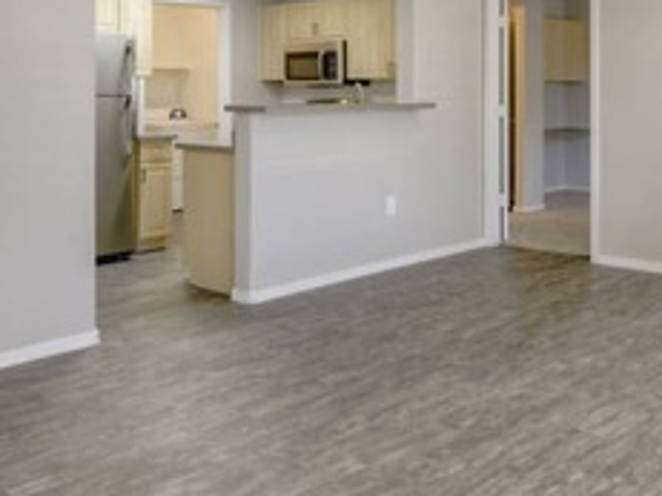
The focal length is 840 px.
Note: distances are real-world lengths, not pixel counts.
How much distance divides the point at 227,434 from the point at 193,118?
5949 mm

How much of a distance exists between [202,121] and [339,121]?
134 inches

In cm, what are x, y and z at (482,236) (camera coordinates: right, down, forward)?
(125, -12, 679)

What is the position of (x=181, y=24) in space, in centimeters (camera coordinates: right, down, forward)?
(-163, -248, 902)

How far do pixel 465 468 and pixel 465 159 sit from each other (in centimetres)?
393

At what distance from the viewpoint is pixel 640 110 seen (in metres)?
5.77

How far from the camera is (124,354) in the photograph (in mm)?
4262

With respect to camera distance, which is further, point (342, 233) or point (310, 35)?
point (310, 35)

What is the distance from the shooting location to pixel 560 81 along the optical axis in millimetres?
9802

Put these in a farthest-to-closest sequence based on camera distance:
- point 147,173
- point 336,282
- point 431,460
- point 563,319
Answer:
point 147,173, point 336,282, point 563,319, point 431,460

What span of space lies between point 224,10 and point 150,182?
84.9 inches

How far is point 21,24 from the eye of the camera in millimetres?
3883

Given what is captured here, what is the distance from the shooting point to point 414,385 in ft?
12.3

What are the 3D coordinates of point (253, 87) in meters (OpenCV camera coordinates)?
(-0.77, -1.64, 8.32)

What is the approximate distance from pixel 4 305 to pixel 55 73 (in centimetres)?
111

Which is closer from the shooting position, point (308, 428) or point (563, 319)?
point (308, 428)

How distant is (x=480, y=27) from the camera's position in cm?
644

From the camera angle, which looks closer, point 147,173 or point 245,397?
point 245,397

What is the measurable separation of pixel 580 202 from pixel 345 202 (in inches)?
185

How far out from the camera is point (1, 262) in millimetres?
4018

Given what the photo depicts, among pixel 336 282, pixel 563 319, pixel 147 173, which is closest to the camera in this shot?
pixel 563 319

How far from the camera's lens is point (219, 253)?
212 inches

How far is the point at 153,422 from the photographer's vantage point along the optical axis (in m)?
3.41
